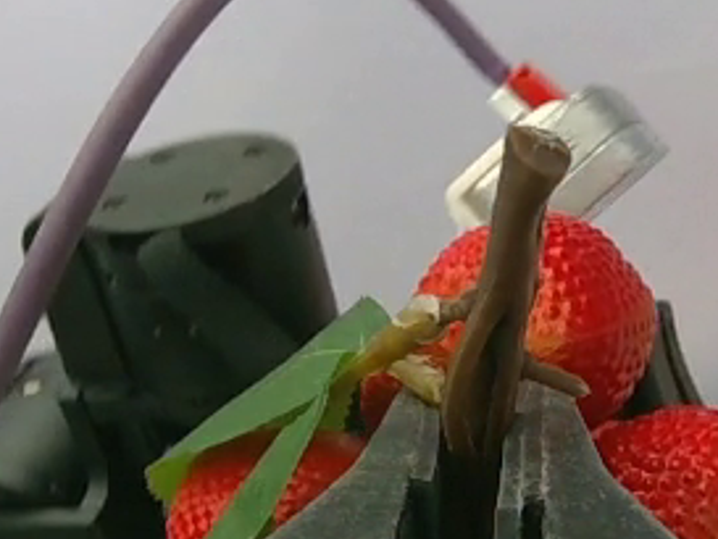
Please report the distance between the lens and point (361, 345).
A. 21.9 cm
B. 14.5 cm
B
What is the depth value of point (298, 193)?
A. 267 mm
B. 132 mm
A
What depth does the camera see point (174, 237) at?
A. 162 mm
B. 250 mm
B
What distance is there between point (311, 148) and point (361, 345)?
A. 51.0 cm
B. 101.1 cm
A
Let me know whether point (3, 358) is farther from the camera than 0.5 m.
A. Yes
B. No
B
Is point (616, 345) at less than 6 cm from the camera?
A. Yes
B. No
B
